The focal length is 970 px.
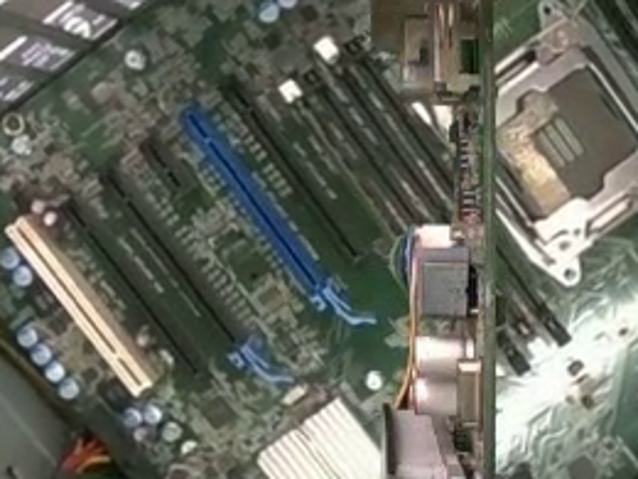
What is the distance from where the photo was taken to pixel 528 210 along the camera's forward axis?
0.397 metres

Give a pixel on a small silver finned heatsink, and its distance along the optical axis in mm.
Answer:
(320,460), 408 mm

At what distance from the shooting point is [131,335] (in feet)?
1.345

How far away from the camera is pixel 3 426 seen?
37.7 cm

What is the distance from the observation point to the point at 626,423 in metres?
0.407

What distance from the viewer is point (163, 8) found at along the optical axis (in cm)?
39.8

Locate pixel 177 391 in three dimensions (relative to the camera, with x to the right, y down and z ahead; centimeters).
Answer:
(-5.9, 6.4, 41.2)

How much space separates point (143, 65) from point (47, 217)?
7.3cm

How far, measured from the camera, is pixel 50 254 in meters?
0.396

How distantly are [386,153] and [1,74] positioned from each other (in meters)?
0.150

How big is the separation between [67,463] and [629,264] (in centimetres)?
23.9

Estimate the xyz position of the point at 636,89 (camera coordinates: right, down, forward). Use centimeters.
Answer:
(13.1, -6.2, 39.1)

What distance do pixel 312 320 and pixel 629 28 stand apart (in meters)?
0.177

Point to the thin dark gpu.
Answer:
(440,337)

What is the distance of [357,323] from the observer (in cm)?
39.9

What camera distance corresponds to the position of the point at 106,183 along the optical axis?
40.0 centimetres
